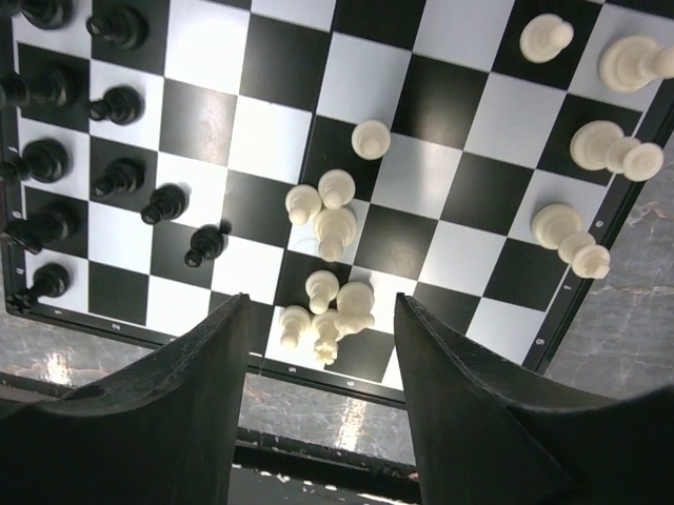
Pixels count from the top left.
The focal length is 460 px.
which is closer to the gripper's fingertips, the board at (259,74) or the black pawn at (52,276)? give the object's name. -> board
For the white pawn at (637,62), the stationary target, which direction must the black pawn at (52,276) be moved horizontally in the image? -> right
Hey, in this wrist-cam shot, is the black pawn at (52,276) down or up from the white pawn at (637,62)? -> down
